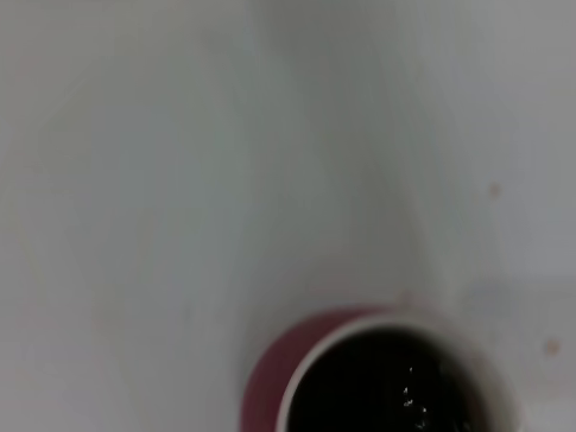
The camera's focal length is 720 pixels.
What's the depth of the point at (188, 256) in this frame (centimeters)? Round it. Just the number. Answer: 31
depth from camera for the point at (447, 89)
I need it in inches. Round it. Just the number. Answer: 14
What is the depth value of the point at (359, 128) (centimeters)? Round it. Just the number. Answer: 34
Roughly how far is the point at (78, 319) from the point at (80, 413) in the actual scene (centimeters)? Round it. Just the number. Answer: 4
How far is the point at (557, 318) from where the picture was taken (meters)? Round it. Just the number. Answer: 0.33
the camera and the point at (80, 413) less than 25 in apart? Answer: yes
